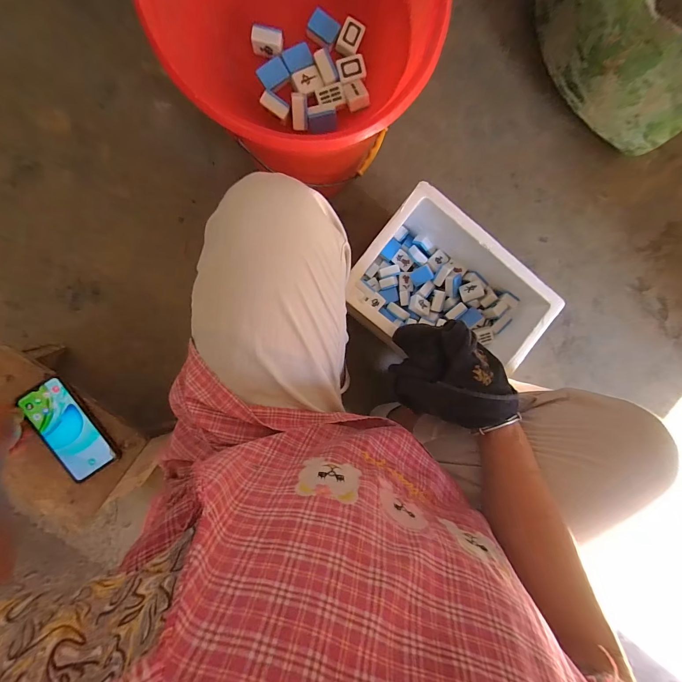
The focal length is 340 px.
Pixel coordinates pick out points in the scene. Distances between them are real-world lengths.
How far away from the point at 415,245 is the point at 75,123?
75.0 cm

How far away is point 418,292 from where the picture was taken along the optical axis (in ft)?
2.200

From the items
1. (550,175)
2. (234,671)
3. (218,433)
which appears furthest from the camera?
(550,175)

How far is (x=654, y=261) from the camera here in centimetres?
79.0

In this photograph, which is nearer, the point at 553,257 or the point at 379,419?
the point at 379,419

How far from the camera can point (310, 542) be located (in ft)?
0.671

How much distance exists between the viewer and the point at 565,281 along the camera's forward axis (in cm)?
77.8

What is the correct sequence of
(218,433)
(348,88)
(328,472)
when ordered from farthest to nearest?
(348,88) > (218,433) > (328,472)

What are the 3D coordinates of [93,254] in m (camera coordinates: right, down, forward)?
(-0.500, -0.174, 0.682)

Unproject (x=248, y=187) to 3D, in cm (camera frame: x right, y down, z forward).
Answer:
(-9.0, -14.9, 32.9)

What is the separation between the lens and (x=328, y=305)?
366 mm

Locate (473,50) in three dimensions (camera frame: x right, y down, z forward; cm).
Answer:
(27.7, -60.8, 70.5)

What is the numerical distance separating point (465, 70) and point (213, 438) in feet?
2.794

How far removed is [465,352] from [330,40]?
46.8 cm

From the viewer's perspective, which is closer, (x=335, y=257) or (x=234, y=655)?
(x=234, y=655)

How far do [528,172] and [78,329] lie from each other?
1.026 metres

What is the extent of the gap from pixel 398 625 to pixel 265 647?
7.5 centimetres

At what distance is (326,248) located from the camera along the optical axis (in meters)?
0.354

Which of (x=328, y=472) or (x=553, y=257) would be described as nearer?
(x=328, y=472)

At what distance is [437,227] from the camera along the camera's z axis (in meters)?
0.666

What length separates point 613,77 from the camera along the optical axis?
604 millimetres

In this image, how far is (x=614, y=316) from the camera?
0.788 meters

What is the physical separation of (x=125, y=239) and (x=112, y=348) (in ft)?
0.763
